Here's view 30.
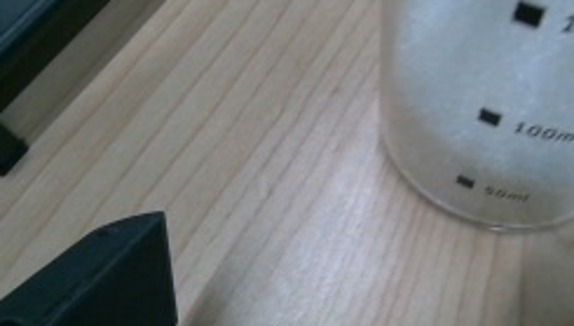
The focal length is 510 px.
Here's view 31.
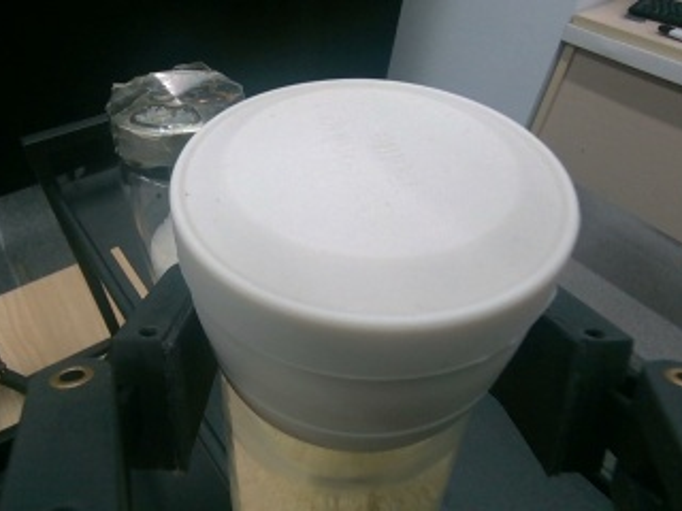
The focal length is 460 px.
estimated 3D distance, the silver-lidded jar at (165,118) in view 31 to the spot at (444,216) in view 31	15.0cm.
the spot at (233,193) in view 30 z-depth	10.2cm.
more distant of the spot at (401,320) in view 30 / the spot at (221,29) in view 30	The spot at (221,29) in view 30.
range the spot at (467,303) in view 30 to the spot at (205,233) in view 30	5.0cm.
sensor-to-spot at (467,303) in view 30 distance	8.5cm.
